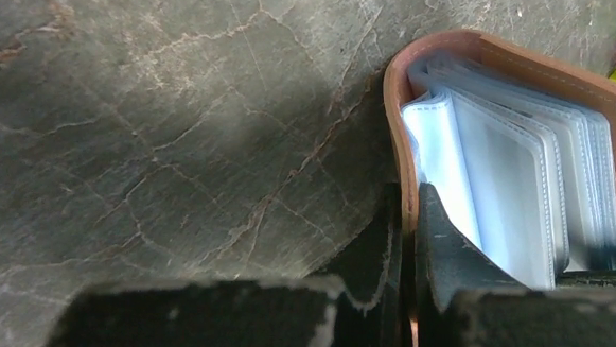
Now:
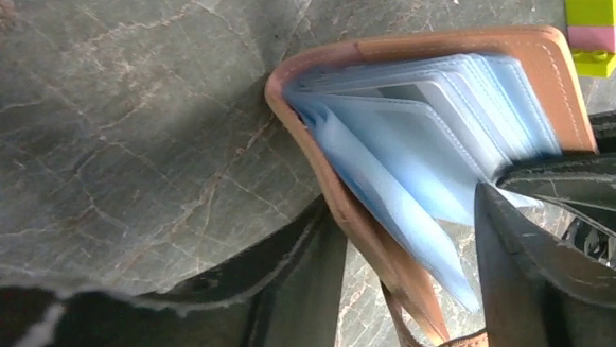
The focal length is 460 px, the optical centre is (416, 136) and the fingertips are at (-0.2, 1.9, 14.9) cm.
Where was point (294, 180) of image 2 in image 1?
[343, 203]
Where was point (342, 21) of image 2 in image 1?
[409, 34]
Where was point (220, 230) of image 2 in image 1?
[265, 256]
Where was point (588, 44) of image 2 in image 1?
out of view
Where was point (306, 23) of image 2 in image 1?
[373, 36]
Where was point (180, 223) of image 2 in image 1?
[226, 249]
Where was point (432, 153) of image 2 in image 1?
[513, 194]
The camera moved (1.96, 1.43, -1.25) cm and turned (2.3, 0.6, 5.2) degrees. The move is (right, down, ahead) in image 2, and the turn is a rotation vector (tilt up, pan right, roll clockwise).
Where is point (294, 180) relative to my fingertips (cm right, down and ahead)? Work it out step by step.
Same point in image 1: (343, 203)
Lens distortion: small
Without the rotation = (343, 203) rotated by (-2.3, -0.6, -5.2) degrees = (345, 229)
Shift in x = 345 − 294 = 51 px
Pixels from centre = 345 − 416 = -71 px
Depth = (focal length × move right − pixels from centre × move ahead) ÷ shift = (460 × 1.96 − (-71) × (-1.25)) ÷ 51 = (901.6 − 88.75) ÷ 51 = 812.85 ÷ 51 = 15.9 cm
Right of the camera = (x − centre x) × depth ÷ focal length = (294 − 416) × 15.9 ÷ 460 = -4.2 cm
Down from the camera = (y − centre y) × depth ÷ focal length = (180 − 136) × 15.9 ÷ 460 = 1.5 cm
From the fingertips = (right, down, depth) − fingertips = (-4.2, 1.5, 15.9) − (-0.2, 1.9, 14.9) = (-4.0, -0.4, 1.0) cm
Would the fingertips close on that exact spot? maybe
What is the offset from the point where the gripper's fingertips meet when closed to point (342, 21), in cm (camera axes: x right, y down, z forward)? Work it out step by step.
Same point in image 1: (409, 34)
Lens distortion: small
Without the rotation = (409, 34) rotated by (-2.3, -0.6, -5.2) degrees = (396, 54)
Shift in x = 396 − 342 = 54 px
Pixels from centre = 396 − 416 = -20 px
Depth = (focal length × move right − pixels from centre × move ahead) ÷ shift = (460 × 1.96 − (-20) × (-1.25)) ÷ 54 = (901.6 − 25) ÷ 54 = 876.6 ÷ 54 = 16.2 cm
Right of the camera = (x − centre x) × depth ÷ focal length = (342 − 416) × 16.2 ÷ 460 = -2.6 cm
Down from the camera = (y − centre y) × depth ÷ focal length = (21 − 136) × 16.2 ÷ 460 = -4.0 cm
From the fingertips = (right, down, depth) − fingertips = (-2.6, -4.0, 16.2) − (-0.2, 1.9, 14.9) = (-2.4, -5.9, 1.3) cm
Would the fingertips close on that exact spot? no
